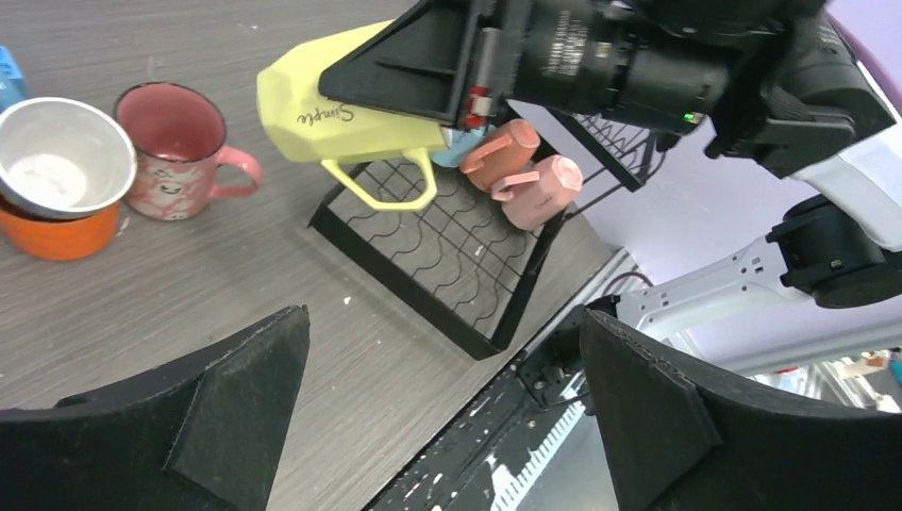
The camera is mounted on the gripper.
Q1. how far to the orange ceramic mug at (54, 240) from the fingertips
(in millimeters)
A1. 402

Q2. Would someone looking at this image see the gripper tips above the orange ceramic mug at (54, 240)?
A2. no

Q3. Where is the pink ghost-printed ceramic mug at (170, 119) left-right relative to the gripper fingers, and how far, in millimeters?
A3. left 272

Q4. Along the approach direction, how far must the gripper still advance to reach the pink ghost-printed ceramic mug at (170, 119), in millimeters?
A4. 309

